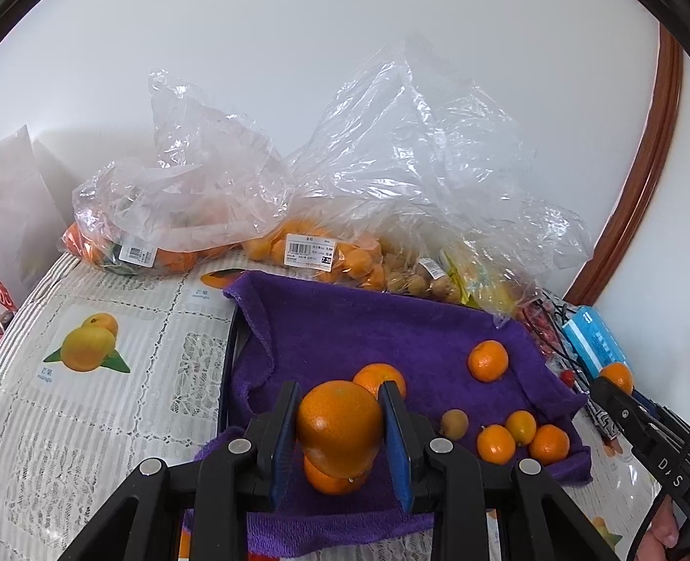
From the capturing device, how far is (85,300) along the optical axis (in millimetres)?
207

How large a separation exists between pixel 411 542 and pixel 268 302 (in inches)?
8.87

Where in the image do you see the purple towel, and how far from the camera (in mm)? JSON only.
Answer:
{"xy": [369, 330], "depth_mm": 293}

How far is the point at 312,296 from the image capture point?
27.4cm

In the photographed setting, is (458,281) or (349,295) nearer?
(349,295)

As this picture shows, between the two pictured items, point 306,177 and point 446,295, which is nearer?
point 306,177

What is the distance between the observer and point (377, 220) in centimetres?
31.2

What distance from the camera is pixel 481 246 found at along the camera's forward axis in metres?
0.296

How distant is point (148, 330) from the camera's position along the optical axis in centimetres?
21.2

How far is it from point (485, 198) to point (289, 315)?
190 mm

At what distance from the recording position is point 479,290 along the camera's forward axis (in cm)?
33.1

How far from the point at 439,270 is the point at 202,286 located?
0.284 metres

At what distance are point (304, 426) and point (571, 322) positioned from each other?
1.583 ft

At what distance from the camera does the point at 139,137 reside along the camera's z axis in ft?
1.028

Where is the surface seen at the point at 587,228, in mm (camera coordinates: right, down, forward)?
(216, -54, 202)

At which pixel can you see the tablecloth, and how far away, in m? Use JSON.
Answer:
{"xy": [100, 413], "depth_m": 0.141}

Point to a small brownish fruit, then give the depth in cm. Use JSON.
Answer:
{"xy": [455, 423], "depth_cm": 20.6}

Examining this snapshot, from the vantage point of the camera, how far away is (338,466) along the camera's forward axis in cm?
9.1

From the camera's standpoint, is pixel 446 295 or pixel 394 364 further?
pixel 446 295

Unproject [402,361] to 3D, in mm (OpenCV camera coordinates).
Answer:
(54, 75, 272)
